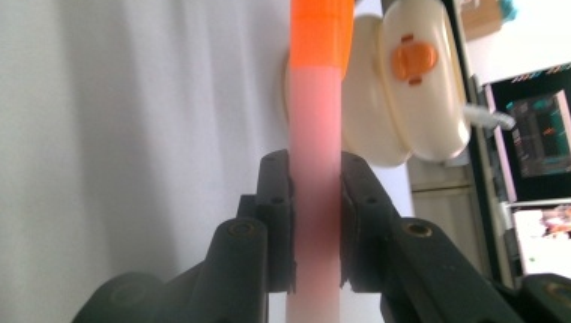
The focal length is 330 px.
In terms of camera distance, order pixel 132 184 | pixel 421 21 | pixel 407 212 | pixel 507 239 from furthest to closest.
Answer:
pixel 507 239, pixel 407 212, pixel 421 21, pixel 132 184

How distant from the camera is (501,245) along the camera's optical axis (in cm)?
126.6

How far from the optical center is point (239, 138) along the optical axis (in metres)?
0.17

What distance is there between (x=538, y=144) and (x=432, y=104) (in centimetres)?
169.5

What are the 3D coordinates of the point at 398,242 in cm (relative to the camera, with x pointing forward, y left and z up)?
(6.2, -2.2, -1.5)

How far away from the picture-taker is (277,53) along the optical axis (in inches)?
8.45

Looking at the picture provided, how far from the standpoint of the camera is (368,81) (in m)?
0.18

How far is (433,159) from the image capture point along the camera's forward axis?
0.20 meters

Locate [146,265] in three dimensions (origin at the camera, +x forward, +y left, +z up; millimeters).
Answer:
(117, 50, -37)

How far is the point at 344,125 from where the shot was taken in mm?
191

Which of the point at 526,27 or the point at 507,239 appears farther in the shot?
the point at 526,27

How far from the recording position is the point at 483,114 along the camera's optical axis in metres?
0.20

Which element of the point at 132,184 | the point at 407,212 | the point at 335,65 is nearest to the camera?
the point at 335,65

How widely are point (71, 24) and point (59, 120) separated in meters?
0.03

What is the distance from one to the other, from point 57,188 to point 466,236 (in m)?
1.55

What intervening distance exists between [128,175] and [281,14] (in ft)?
0.54

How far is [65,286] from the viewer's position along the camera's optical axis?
0.10 m

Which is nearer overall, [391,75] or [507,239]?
[391,75]

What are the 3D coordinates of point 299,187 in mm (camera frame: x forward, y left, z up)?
(78, -3, -6)

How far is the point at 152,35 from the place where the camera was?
0.13 m

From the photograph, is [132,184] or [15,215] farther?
[132,184]

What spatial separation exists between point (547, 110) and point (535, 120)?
0.06m

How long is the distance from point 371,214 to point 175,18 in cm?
12.9
